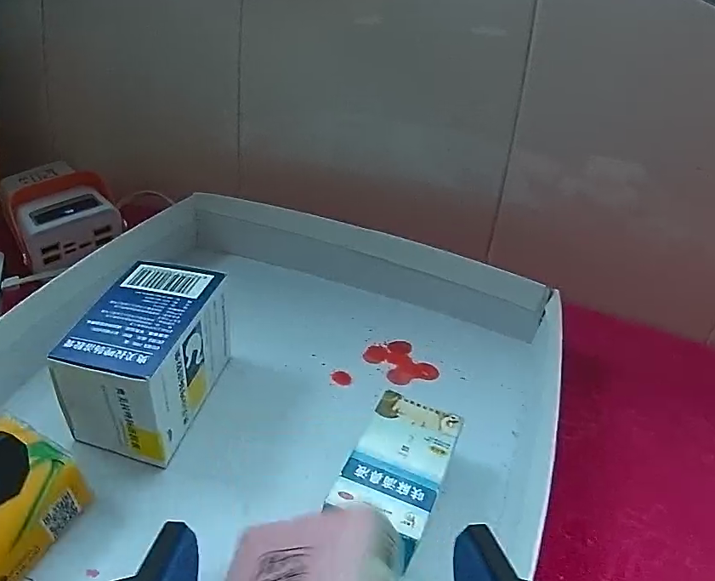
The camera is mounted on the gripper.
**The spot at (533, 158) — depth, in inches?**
13.3 inches

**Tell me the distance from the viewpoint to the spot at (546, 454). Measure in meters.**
0.183 meters

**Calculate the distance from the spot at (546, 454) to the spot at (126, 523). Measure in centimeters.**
16.6 centimeters

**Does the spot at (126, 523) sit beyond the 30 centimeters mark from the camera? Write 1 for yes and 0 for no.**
0

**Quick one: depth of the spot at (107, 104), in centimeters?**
39.0 centimeters

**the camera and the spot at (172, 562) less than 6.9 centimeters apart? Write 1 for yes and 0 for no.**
0

